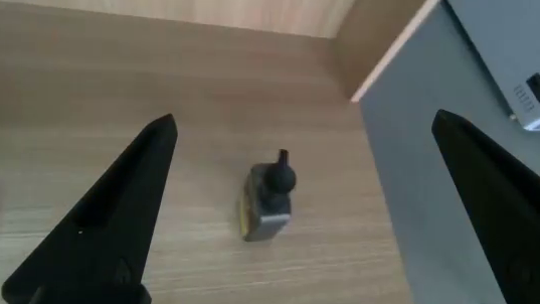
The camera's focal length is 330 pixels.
The dark bottle at (270,201) is at a depth of 321 mm.
The point at (35,87) is at a depth of 421 mm.
The point at (171,186) is at a depth of 411 mm.
The point at (29,64) is at a depth of 431 mm.
